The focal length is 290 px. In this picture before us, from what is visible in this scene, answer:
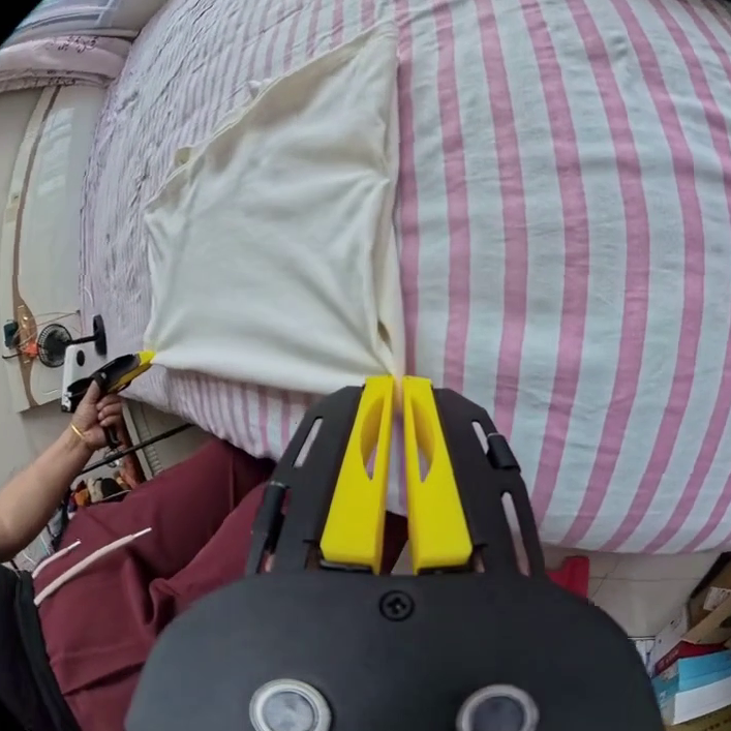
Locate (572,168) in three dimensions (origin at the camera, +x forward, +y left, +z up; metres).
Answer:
(0.109, -0.106, 0.109)

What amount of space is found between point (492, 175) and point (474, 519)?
0.17m

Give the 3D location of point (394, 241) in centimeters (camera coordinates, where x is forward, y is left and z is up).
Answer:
(18.3, -1.8, 8.2)

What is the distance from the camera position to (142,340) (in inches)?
22.06

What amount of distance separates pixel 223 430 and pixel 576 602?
1.357 ft

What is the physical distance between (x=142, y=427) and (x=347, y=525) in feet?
5.07

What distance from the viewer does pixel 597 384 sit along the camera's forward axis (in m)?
0.12

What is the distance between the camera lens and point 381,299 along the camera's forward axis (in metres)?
0.19

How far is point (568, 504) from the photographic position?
0.466 ft

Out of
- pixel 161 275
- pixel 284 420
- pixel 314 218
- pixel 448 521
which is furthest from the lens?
pixel 161 275

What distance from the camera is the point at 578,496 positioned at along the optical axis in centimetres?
13.7

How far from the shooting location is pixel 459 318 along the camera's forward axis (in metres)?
0.17

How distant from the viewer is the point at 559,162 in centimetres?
11.2

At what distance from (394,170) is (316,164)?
70 millimetres

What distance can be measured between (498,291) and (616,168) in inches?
3.94

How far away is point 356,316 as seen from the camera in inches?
7.91

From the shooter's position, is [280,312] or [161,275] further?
[161,275]

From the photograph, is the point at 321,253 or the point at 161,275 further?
the point at 161,275

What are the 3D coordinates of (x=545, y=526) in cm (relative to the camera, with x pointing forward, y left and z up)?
(15.6, -12.3, -11.2)

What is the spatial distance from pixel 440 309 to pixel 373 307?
43 mm

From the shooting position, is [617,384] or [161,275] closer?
[617,384]

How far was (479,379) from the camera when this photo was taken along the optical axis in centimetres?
16.7

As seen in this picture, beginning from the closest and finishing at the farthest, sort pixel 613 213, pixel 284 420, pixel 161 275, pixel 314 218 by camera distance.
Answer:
pixel 613 213 → pixel 314 218 → pixel 284 420 → pixel 161 275
